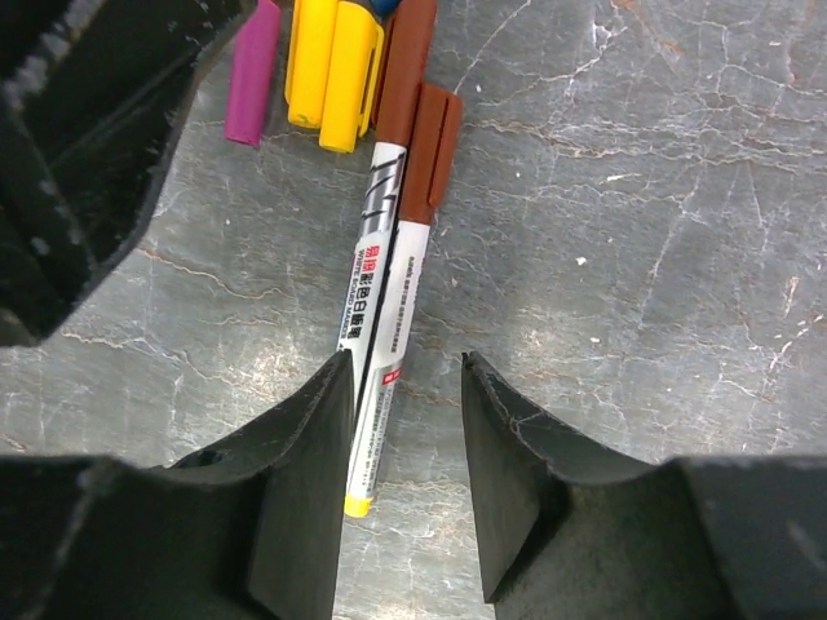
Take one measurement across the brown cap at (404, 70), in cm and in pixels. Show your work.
True size ≈ 1.1 cm
Opposite edges: (386, 67), (423, 74)
Apparent size = √((423 − 386)² + (74 − 67)²) = 38 px
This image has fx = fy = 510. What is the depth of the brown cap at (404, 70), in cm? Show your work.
Depth = focal length × true size ÷ apparent size = 510 × 1.1 ÷ 38 = 14.8 cm
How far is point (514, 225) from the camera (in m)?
0.160
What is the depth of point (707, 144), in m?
0.152
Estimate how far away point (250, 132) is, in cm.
15.2
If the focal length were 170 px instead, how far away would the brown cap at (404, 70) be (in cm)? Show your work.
Depth = focal length × true size ÷ apparent size = 170 × 1.1 ÷ 38 = 4.9 cm
